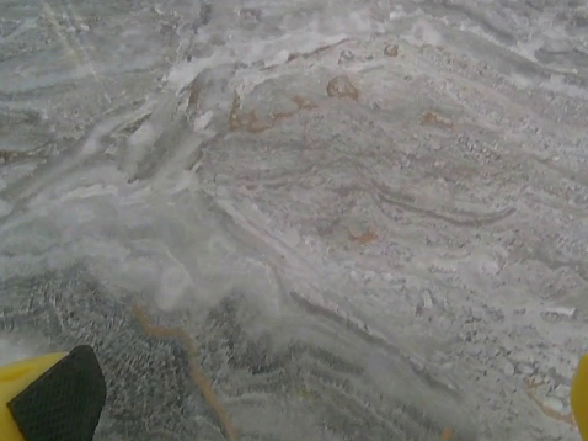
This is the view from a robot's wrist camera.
[request] From this vantage point, how far off is the surface at (299, 131)? [cm] A rough figure will do.
[reply] roughly 20 centimetres
[request] Looking at this photo, is the surface at (330, 208) or the surface at (405, 361) farther from where the picture was taken?
[reply] the surface at (330, 208)
[request] How much farther off is the surface at (538, 96) than the surface at (367, 436)? [cm] A rough figure will do.
[reply] roughly 6 centimetres
[request] Depth of the surface at (581, 120) from the viewer? [cm] A rough figure will do.
[reply] roughly 19 centimetres
[request] Tell me the distance from the viewpoint to the surface at (17, 233). [cm] A rough figure will do.
[reply] roughly 18 centimetres
[request] Give the 3D distance separating the surface at (538, 96) and the surface at (367, 436). [cm] A rough figure will do.
[reply] roughly 15 centimetres
